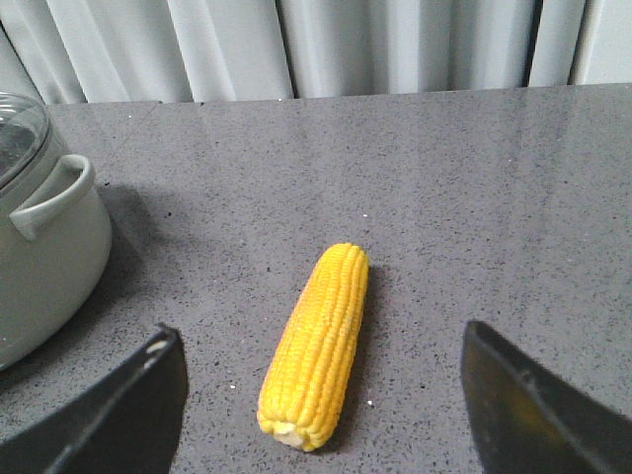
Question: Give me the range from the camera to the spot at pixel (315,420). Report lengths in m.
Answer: 0.278

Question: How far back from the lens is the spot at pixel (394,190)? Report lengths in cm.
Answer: 48.9

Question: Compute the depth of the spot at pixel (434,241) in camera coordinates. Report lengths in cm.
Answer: 42.6

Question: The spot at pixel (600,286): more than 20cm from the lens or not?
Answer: Yes.

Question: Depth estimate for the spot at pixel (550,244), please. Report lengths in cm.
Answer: 40.6

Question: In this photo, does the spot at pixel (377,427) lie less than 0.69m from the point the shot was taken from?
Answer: Yes.

